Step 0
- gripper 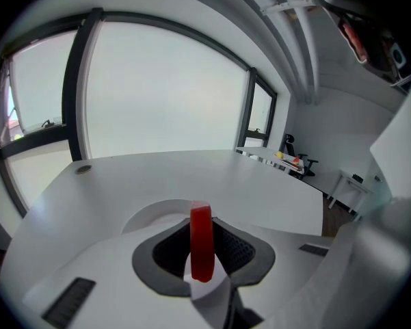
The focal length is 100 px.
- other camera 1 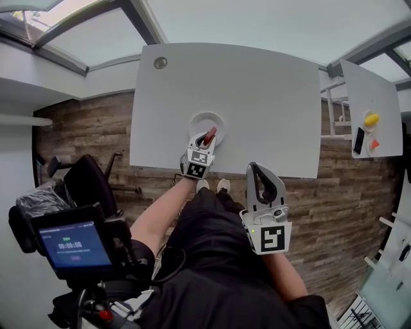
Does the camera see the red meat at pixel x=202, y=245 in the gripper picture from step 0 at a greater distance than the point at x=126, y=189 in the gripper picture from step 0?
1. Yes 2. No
2

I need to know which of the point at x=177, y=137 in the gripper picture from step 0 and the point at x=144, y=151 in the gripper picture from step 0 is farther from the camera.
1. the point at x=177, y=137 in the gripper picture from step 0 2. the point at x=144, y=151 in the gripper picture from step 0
1

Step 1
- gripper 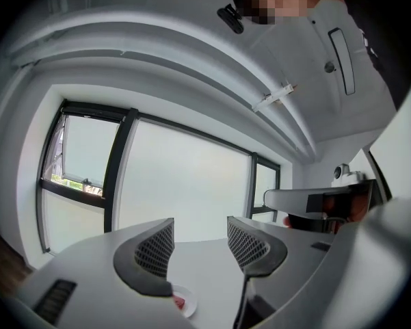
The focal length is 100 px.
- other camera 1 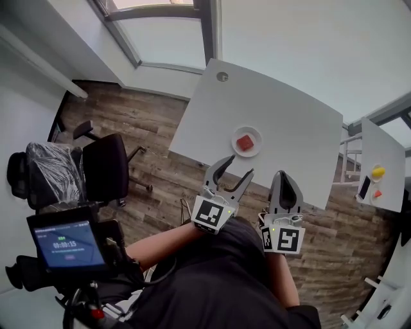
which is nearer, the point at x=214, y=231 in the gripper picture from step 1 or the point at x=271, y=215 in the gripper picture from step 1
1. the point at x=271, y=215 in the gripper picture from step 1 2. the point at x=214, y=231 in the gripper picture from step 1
2

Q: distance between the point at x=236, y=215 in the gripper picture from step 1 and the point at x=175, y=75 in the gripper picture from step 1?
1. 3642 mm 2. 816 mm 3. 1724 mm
3

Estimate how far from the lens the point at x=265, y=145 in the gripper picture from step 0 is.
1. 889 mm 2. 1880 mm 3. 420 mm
2

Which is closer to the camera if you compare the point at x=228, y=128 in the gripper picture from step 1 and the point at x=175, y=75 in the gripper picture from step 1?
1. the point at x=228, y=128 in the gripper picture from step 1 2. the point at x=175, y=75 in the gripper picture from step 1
2

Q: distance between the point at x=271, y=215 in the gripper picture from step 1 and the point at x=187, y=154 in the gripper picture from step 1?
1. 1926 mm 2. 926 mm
1

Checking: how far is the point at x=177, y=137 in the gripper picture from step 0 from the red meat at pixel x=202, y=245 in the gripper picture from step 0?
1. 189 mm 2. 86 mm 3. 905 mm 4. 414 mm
3

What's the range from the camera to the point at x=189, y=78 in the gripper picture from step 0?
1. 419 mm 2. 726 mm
2

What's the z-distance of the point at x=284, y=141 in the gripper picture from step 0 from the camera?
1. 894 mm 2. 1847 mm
2

